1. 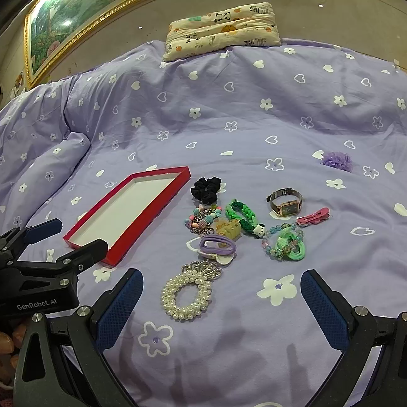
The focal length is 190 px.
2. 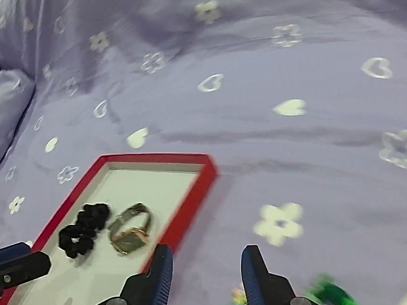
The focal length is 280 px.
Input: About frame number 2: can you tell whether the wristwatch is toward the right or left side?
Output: Left
